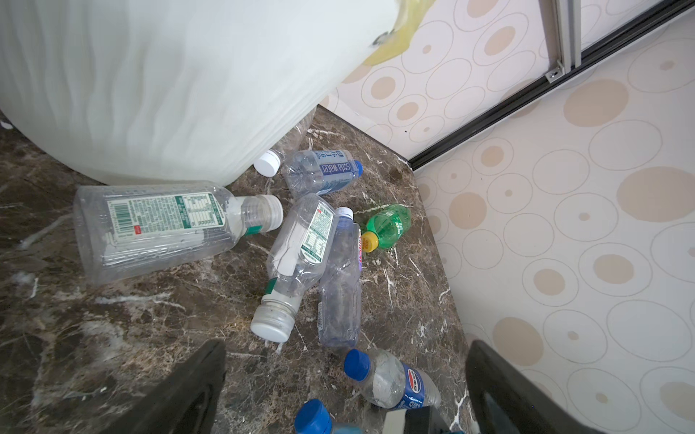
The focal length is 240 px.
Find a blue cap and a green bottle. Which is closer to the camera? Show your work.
Blue cap: at (312, 419), depth ≈ 21.6 cm
Green bottle: at (389, 223), depth ≈ 42.8 cm
Depths: 21.6 < 42.8
Closer to the camera: blue cap
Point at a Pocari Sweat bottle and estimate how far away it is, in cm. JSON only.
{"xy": [394, 386], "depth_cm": 30.0}
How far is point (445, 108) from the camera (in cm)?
65.6
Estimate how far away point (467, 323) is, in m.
0.681
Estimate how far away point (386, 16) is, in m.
0.129
